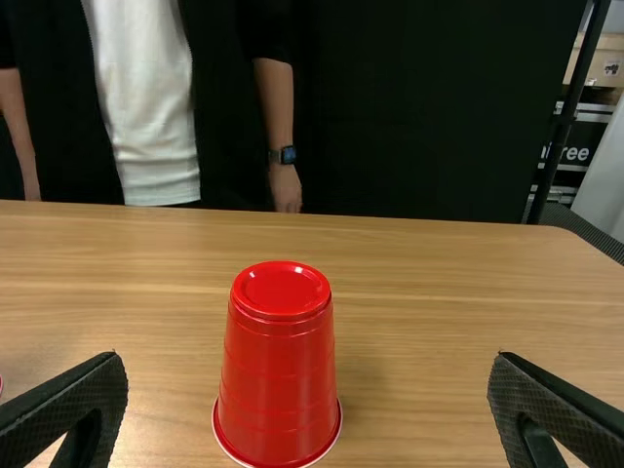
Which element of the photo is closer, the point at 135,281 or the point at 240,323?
the point at 240,323

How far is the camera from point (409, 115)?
835 millimetres

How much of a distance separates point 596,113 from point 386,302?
212.3 centimetres

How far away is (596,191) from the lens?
1.914 m

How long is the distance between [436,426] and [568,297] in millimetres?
284

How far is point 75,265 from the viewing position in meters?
0.456

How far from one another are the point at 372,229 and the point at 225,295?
27.4 centimetres

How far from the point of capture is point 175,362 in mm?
328

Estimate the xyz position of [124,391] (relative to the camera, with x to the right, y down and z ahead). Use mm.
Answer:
(-46, 40, 96)

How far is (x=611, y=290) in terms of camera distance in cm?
46.9

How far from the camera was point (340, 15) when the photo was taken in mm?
709

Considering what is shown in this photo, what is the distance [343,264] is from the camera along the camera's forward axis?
493 mm

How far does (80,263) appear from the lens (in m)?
0.462

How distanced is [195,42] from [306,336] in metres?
0.544

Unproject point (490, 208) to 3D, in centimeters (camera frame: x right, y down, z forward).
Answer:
(51.7, -7.7, 105.2)

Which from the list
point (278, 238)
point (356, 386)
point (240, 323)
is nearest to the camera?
point (240, 323)

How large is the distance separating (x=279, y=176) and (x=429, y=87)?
1.422 feet

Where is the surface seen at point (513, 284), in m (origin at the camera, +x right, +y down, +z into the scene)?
(0.261, 0.061, 0.472)

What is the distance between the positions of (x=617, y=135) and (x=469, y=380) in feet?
6.925

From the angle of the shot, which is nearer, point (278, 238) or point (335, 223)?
point (278, 238)

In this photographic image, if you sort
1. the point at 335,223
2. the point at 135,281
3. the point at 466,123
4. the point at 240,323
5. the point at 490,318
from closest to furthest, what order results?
1. the point at 240,323
2. the point at 490,318
3. the point at 135,281
4. the point at 335,223
5. the point at 466,123

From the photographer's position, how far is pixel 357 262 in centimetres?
50.0
